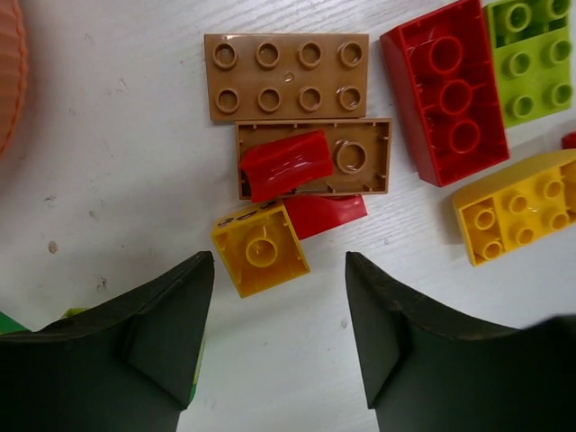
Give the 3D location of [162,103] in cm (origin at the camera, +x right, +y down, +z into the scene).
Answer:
(-5.2, -4.8, 14.3)

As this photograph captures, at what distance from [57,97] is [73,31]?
0.026 meters

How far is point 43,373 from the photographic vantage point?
0.169ft

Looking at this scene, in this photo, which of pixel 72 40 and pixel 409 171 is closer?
pixel 72 40

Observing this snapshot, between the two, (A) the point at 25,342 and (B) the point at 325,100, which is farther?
(B) the point at 325,100

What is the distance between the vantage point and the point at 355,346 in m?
0.190

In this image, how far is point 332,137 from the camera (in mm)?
145

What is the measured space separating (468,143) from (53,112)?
0.168m

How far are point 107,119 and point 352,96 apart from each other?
10.0 centimetres

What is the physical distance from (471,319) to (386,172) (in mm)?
84

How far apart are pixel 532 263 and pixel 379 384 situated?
13.8cm

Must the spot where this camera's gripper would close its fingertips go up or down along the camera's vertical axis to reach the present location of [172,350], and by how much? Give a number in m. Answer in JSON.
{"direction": "down", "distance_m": 0.022}

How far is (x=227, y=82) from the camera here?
135mm

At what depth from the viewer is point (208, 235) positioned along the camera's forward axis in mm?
163

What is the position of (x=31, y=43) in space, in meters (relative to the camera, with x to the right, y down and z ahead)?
(-0.098, -0.067, 0.132)

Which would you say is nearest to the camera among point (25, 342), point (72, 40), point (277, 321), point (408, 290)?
point (25, 342)

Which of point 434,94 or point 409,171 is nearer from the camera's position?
point 434,94

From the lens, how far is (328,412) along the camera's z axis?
203 mm

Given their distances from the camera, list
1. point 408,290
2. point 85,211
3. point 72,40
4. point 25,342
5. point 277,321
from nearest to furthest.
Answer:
1. point 25,342
2. point 408,290
3. point 72,40
4. point 85,211
5. point 277,321

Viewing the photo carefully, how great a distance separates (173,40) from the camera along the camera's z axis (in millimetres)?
137

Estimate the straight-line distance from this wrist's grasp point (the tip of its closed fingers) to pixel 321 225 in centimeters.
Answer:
2.4

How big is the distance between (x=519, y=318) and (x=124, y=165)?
0.220m

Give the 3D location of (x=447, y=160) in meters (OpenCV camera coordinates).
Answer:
(0.064, -0.025, 0.143)

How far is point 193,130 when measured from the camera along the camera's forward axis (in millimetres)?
148

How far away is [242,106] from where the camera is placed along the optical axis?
0.454 feet

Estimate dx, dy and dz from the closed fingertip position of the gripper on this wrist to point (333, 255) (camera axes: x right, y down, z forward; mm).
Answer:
(27, 0, 23)

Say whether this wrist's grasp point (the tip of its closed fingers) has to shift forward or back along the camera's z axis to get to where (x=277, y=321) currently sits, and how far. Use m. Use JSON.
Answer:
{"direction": "forward", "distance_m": 0.031}
